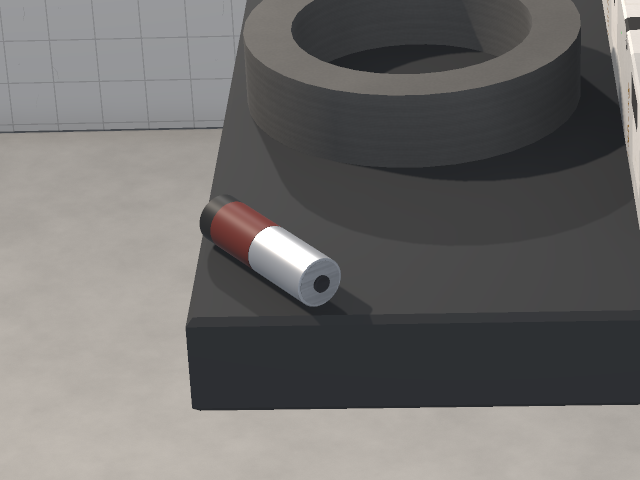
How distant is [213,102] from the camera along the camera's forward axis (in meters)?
2.730

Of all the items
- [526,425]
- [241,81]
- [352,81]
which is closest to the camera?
[352,81]

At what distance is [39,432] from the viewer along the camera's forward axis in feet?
7.320

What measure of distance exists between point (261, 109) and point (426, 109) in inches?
2.36

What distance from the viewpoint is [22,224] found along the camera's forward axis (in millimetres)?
2575

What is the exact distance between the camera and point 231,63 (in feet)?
8.882

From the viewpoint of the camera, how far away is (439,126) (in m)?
0.770

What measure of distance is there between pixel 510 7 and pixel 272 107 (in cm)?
9.1

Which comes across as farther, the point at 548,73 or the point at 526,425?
the point at 526,425

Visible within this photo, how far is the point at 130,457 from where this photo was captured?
2.189m

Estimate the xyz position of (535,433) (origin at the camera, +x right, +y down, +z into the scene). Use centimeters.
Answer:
(18.3, 16.5, 219.3)

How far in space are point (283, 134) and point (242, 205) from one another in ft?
0.224

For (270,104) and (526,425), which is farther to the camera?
(526,425)

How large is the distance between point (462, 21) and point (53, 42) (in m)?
1.892

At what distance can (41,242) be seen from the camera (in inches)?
99.99

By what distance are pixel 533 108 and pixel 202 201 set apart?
1829 mm

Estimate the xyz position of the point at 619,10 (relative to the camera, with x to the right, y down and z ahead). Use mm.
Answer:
(92, -71, 794)

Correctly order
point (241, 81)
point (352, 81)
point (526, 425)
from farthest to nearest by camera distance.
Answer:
point (526, 425), point (241, 81), point (352, 81)

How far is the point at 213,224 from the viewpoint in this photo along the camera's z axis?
0.728m

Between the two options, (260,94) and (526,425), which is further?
(526,425)

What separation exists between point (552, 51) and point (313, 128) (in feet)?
0.253

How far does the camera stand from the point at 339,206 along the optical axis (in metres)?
0.756

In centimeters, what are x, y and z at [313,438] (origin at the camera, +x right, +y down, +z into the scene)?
(-0.6, 17.0, 220.2)
